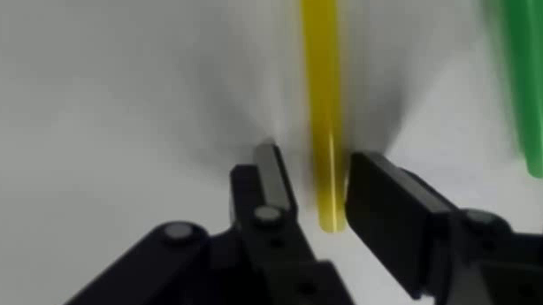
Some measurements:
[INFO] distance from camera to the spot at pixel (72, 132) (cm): 16.2
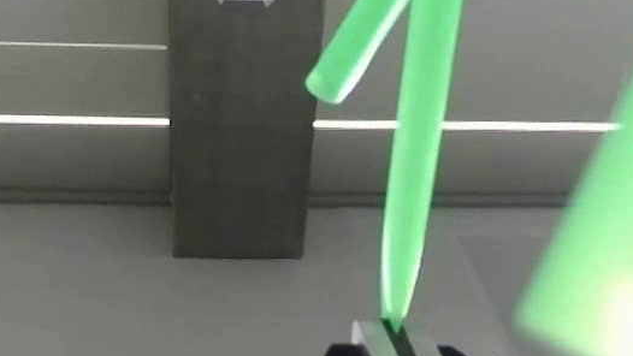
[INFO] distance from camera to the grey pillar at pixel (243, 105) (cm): 327.9
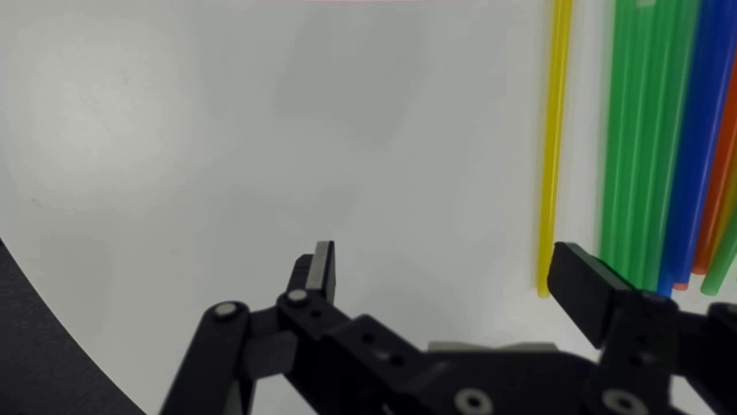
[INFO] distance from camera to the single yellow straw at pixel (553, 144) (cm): 21.8
